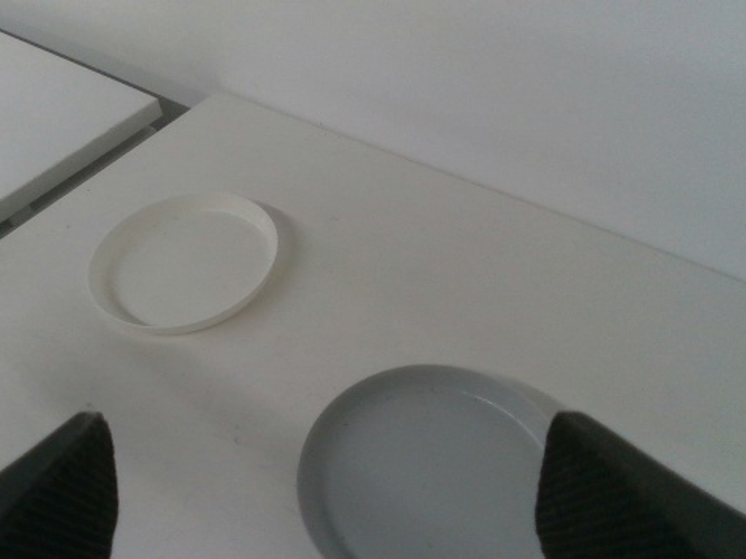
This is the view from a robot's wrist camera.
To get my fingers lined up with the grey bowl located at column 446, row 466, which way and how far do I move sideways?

103 mm to the right

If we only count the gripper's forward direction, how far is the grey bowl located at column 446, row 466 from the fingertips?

325 mm

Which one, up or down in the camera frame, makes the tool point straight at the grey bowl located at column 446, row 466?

Down

